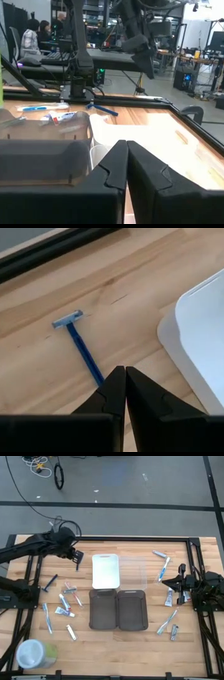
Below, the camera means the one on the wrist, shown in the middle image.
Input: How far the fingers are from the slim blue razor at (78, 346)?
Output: 158 mm.
